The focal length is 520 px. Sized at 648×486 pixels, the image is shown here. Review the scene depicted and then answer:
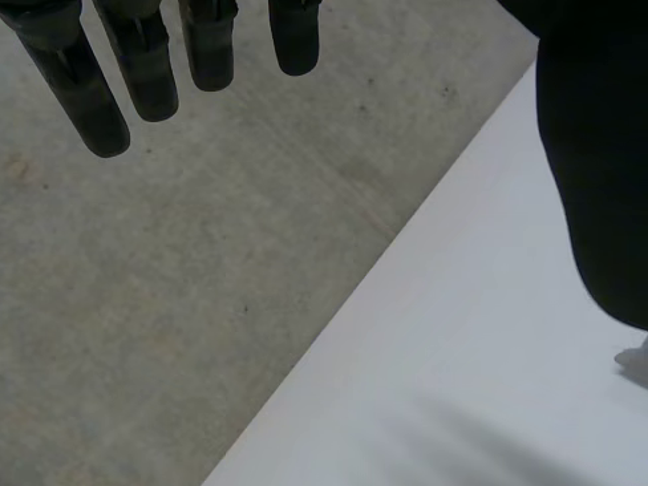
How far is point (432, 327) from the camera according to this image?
0.48 metres

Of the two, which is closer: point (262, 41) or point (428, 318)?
point (428, 318)

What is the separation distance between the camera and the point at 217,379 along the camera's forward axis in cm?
65.9

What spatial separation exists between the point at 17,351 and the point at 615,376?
1.962 feet

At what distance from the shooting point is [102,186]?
24.22 inches

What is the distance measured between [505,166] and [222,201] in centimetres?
34.2

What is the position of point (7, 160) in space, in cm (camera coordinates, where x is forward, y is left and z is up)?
(58.2, 35.8, 9.4)

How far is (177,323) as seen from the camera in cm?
64.3

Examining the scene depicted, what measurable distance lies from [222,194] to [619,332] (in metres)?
0.48

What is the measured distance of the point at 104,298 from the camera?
0.62m

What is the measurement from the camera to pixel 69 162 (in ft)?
1.98

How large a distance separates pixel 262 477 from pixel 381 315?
0.713 feet

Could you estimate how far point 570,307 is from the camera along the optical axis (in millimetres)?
361

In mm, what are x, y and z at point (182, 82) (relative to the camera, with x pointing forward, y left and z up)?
(644, 173, 195)

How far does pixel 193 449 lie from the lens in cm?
64.9

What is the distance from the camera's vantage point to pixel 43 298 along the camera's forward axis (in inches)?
23.39

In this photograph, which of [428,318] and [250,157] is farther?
[250,157]

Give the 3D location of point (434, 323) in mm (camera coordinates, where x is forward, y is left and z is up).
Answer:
(485, -103, -75)

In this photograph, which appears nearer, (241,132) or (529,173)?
(529,173)

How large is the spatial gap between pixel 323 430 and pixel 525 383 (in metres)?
0.23

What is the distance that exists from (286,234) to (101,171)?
0.778 ft
